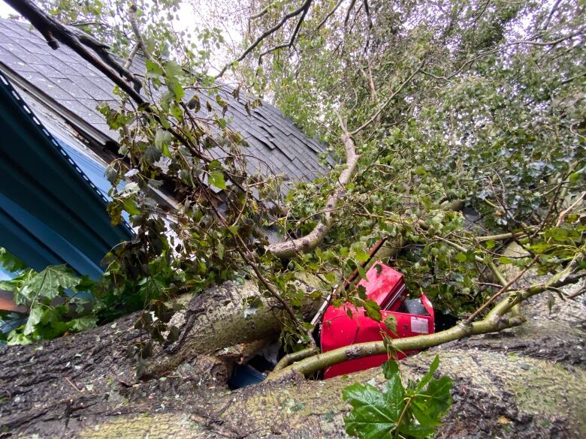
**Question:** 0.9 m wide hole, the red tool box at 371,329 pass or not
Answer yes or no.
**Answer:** Yes

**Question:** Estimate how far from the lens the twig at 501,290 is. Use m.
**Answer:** 1.16

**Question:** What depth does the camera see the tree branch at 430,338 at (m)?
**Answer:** 1.28

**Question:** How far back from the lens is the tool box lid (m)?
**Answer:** 1.70

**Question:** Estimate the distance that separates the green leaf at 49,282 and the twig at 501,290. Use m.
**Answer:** 1.52

